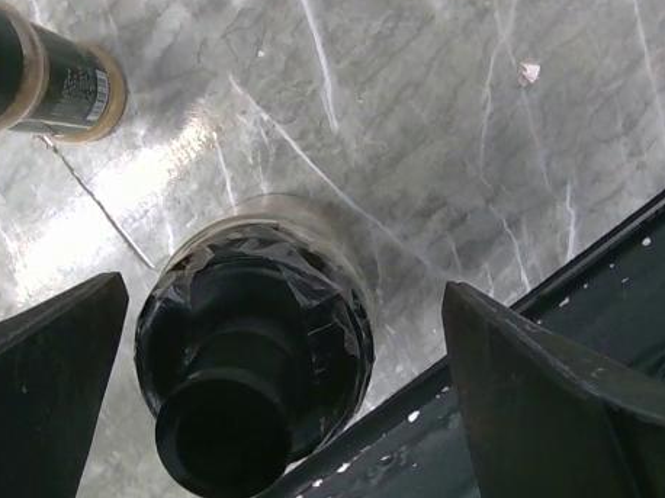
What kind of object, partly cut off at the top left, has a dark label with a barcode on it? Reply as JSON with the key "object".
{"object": "bottle or jar"}
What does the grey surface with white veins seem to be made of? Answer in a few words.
Marble or marble-look material
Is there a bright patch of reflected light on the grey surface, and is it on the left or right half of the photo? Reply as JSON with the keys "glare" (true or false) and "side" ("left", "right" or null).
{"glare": true, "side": "left"}
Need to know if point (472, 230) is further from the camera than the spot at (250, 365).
Yep
